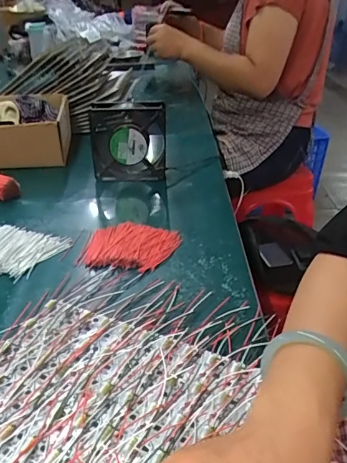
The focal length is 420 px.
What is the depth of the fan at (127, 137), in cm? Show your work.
Opposite edges: (126, 104), (126, 181)
Physical span ≈ 12.6 cm
Span in pixels = 181 − 104 = 77 px
Depth = focal length × physical span / span in pixels = 420 × 12.6 / 77 = 68.7 cm
